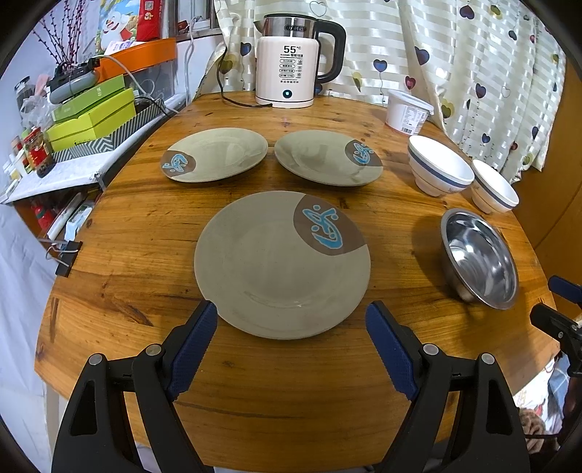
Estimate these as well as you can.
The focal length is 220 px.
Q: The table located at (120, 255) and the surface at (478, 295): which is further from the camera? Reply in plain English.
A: Looking at the table located at (120, 255) and the surface at (478, 295), the one further back is the table located at (120, 255).
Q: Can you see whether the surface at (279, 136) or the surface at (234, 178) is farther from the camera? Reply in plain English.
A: Between the surface at (279, 136) and the surface at (234, 178), the object deeper in the scene is the surface at (279, 136).
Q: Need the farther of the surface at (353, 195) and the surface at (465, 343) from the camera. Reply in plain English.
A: Comparing how far the surface at (353, 195) and the surface at (465, 343) are from the camera, the farther is the surface at (353, 195).
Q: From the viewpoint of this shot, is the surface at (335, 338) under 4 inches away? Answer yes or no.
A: no
